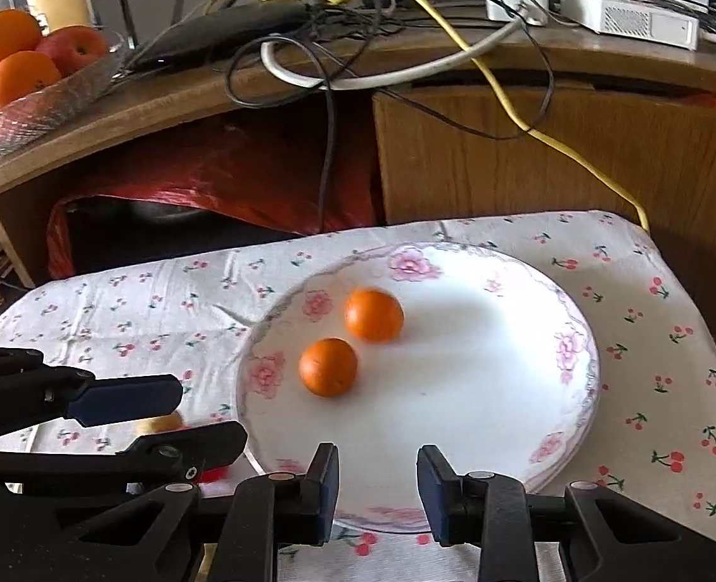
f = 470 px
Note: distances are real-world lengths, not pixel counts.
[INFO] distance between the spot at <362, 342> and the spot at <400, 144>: 15.2 cm
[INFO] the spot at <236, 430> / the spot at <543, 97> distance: 28.2 cm
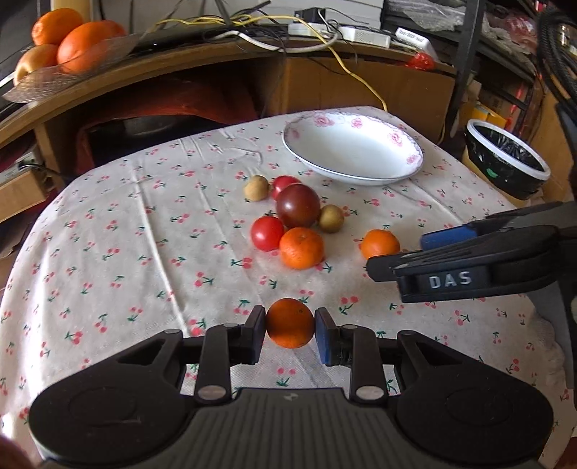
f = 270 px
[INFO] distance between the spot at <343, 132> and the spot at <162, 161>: 26.4 cm
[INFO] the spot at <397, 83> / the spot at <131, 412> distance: 60.6 cm
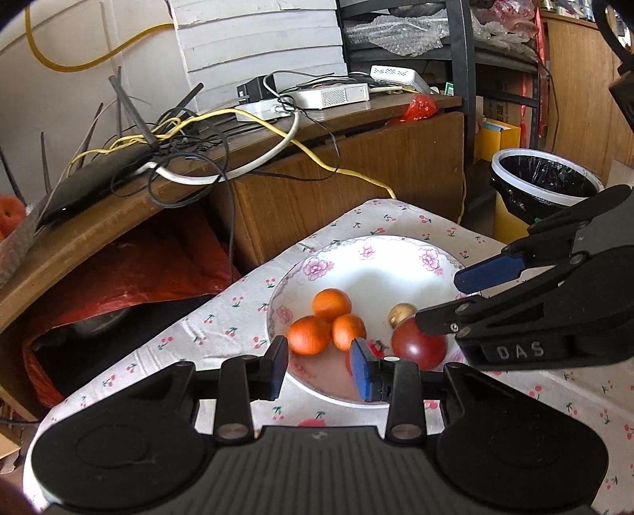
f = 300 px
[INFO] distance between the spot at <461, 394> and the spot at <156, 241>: 41.3 cm
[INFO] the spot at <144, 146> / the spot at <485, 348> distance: 43.9 cm
